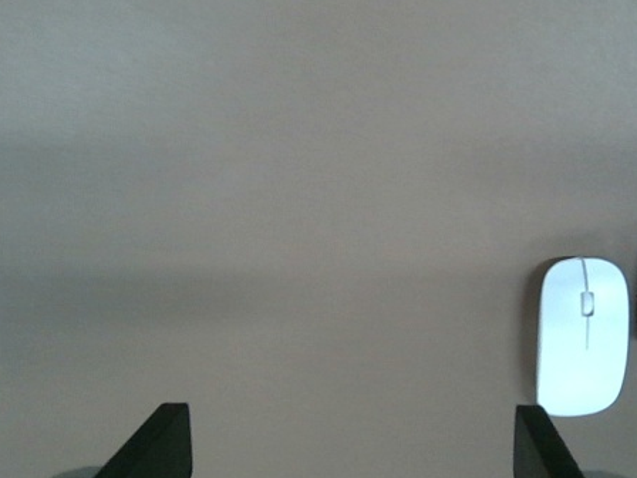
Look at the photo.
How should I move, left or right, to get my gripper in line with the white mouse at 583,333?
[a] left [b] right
b
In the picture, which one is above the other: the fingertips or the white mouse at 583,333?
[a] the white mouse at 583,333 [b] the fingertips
a
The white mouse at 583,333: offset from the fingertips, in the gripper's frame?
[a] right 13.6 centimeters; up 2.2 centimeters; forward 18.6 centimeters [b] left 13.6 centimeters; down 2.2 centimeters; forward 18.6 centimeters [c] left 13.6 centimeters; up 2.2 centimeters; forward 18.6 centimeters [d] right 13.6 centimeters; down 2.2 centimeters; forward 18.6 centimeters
d
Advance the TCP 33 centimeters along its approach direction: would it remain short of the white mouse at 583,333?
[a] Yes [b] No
b
